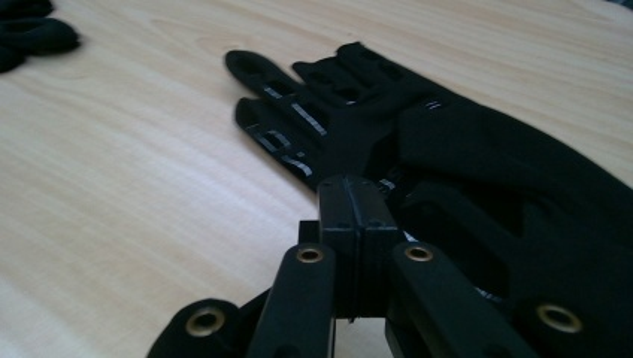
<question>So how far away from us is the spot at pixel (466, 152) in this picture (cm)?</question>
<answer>16.1</answer>
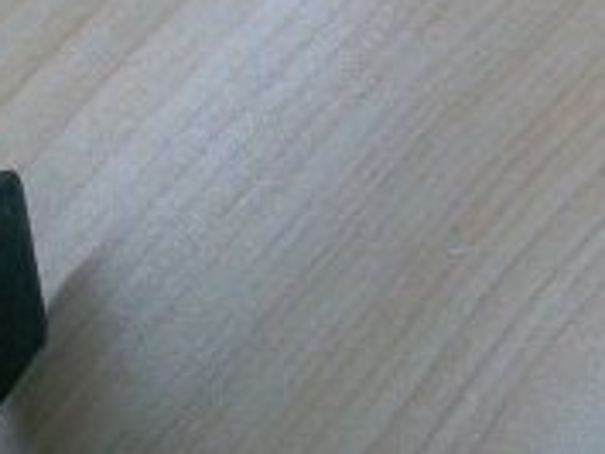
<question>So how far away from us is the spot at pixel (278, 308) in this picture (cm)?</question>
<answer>9.7</answer>
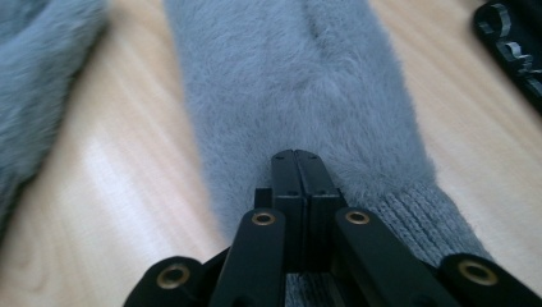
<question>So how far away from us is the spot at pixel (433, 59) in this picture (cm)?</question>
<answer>15.3</answer>
